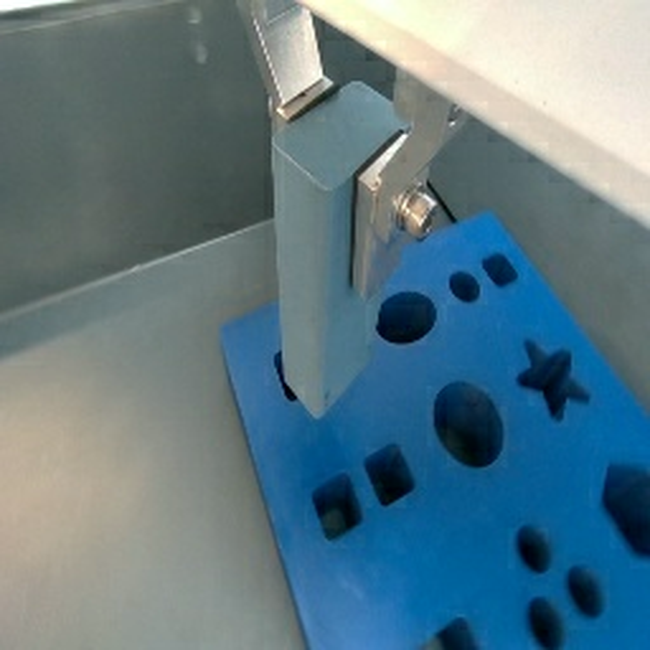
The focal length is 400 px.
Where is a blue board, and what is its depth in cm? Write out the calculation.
Pixel: (483, 481)
Edge pixels: (269, 516), (640, 410)
Apparent size = sqrt((640 - 269)^2 + (516 - 410)^2) = 386 px
Real size: about 23.4 cm
Distance from the camera = focal length * real size / apparent size = 400 * 23.4 / 386 = 24.2 cm
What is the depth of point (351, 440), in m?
0.230
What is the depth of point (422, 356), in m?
0.258
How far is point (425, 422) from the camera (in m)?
0.237
